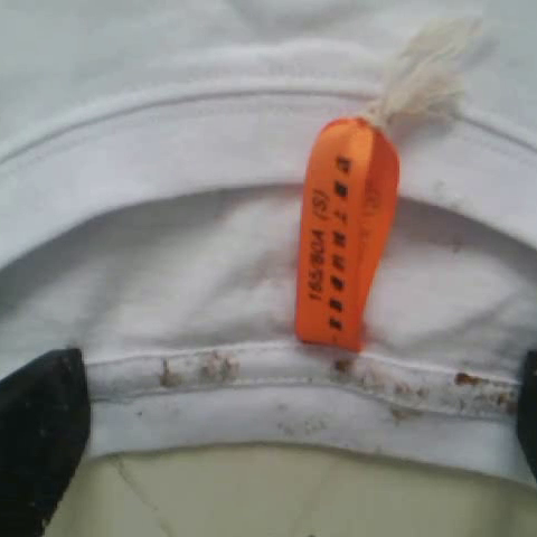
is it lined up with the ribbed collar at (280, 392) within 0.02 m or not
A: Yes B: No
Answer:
A
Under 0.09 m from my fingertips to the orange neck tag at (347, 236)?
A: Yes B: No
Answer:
A
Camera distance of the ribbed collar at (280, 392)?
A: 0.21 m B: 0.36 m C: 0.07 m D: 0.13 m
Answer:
D
